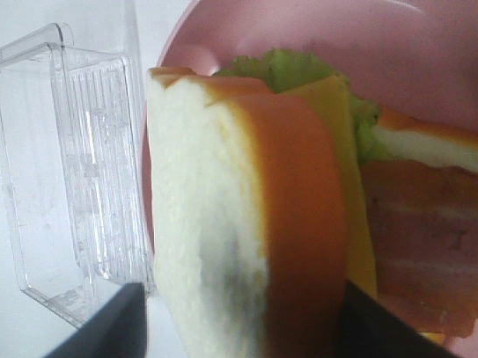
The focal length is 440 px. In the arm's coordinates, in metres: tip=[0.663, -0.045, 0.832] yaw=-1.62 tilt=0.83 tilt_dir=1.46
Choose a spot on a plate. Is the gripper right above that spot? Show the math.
Plate: at (423, 57)
Going straight down, the gripper lands at: (224, 308)
Error right in the picture ≈ 0.008 m
Error up in the picture ≈ 0.065 m
Picture right, in the arm's axes = (cos(yaw), sin(yaw)) = (cos(-1.62), sin(-1.62)) = (-0.049, -0.999)
Picture up, in the arm's axes = (-sin(yaw), cos(yaw)) = (0.999, -0.049)
Move = error right · picture right + error up · picture up = 0.008 · (-0.049, -0.999) + 0.065 · (0.999, -0.049) = (0.065, -0.011) m
Goal = tip + move = (0.663, -0.045) + (0.065, -0.011) = (0.728, -0.056) m
Length of the move = √(0.065² + (-0.011)²) = 0.066 m
Lined up (within 0.02 m)? 0.066 ≥ 0.02, so no
